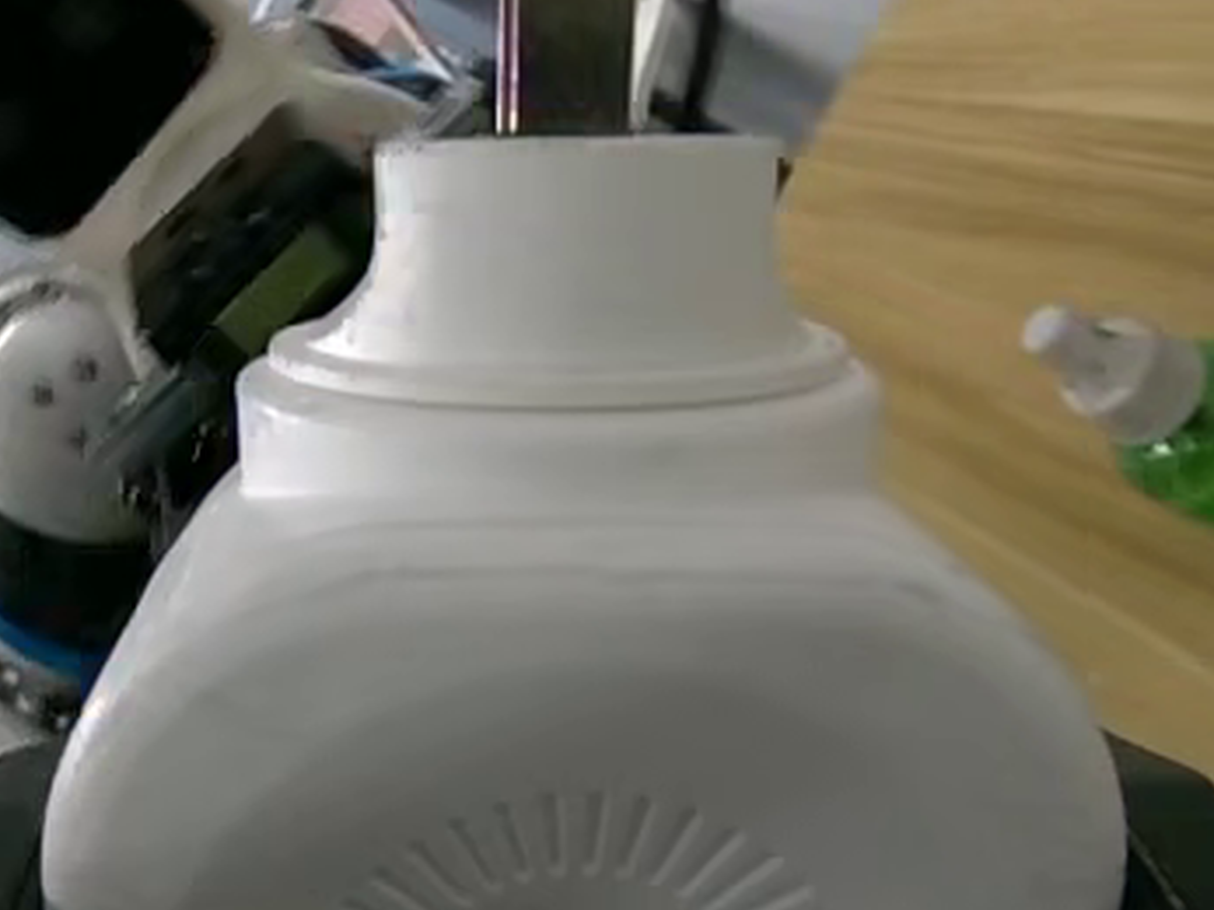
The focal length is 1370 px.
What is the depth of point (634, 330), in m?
0.068
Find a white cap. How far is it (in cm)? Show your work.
Location: (1135, 379)
Edges: (1023, 340), (1195, 409)
Apparent size = sqrt((1195 - 1023)^2 + (409 - 340)^2) = 185 px
Physical size ≈ 4.5 cm
Depth = focal length * physical size / apparent size = 1370 * 4.5 / 185 = 33.3 cm
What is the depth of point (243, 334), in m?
0.184
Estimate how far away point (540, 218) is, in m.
0.066
